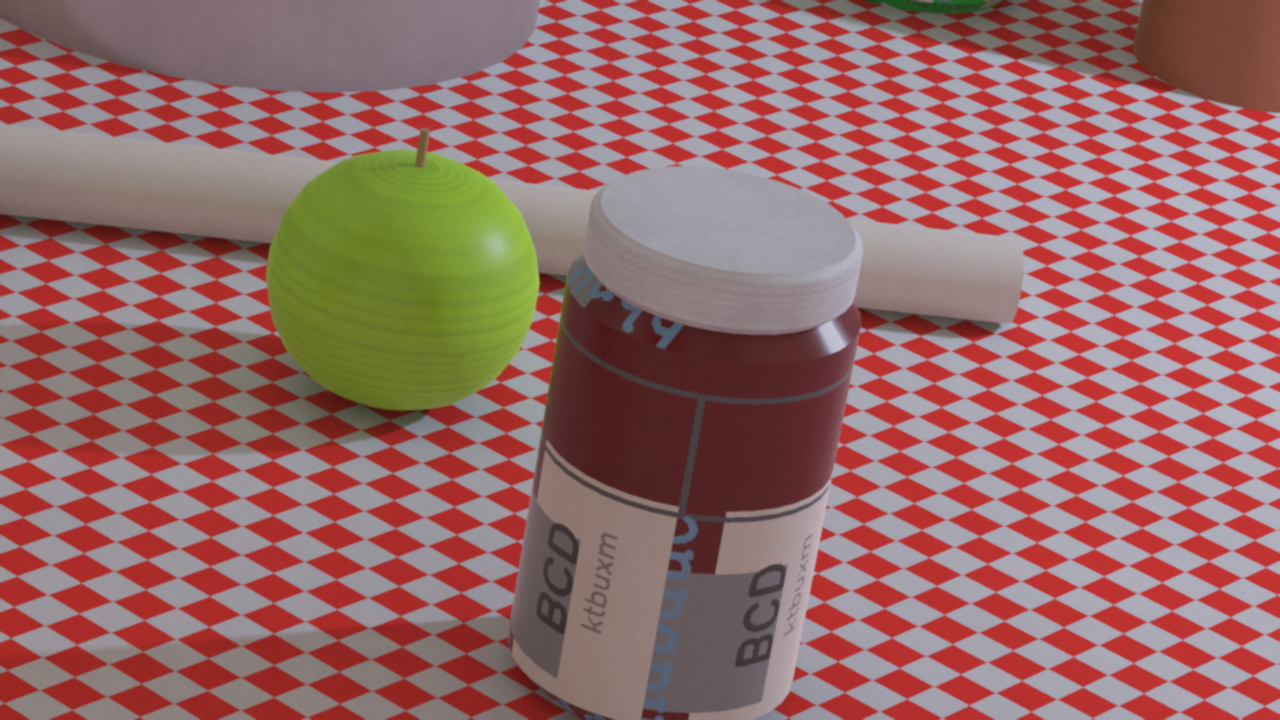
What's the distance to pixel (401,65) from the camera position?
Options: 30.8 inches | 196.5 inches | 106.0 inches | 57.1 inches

57.1 inches

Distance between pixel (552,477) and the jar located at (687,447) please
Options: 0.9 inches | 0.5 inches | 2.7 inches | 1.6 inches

1.6 inches

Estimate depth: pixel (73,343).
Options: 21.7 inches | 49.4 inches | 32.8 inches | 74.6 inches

49.4 inches

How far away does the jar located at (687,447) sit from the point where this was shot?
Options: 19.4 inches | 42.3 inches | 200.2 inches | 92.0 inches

42.3 inches

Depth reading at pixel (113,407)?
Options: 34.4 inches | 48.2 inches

48.2 inches

